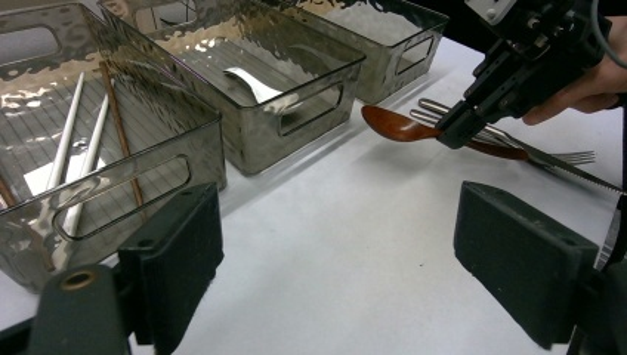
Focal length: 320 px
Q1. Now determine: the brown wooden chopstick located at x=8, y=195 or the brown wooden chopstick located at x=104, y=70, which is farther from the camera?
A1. the brown wooden chopstick located at x=104, y=70

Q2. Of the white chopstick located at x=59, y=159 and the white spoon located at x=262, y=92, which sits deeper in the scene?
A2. the white spoon

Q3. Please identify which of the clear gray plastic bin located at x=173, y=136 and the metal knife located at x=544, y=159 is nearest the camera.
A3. the clear gray plastic bin

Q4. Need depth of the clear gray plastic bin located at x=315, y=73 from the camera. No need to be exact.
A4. approx. 377mm

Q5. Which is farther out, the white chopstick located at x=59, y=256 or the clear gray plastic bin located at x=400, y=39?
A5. the clear gray plastic bin

